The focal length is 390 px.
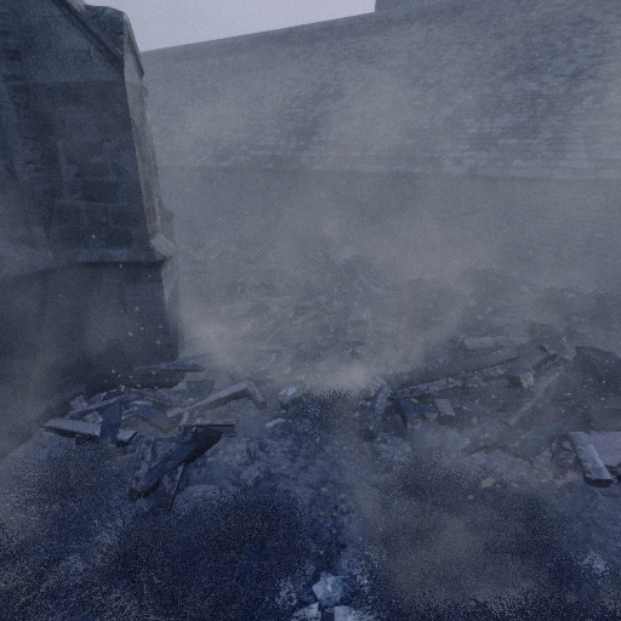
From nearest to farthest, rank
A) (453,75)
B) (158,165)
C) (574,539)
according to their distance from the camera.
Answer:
1. (574,539)
2. (453,75)
3. (158,165)

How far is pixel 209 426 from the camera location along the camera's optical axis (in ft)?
18.1

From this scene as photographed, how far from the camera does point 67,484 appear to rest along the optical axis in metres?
4.31

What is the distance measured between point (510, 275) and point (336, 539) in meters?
8.88

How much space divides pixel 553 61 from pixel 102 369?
15463mm

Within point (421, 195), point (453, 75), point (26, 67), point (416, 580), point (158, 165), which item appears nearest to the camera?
point (416, 580)

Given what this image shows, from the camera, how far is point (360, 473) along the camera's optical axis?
16.2 feet

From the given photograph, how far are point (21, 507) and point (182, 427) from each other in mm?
1905

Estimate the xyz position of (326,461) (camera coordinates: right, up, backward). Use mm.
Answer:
(202, -1944, -5120)

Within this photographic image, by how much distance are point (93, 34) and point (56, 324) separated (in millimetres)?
3879

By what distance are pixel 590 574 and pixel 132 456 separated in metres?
4.98

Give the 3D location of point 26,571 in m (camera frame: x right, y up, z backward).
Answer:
(-2.63, -2.40, -3.60)

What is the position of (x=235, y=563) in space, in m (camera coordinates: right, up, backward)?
(-0.74, -2.47, -3.89)

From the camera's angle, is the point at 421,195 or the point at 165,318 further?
the point at 421,195

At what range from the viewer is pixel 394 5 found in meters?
25.6

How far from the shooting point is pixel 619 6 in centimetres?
1241

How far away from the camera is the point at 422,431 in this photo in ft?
18.5

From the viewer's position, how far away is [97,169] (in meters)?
5.16

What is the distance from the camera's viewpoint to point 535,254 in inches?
460

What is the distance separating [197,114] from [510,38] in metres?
13.3

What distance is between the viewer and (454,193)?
12.1 metres

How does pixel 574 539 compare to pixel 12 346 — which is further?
pixel 12 346
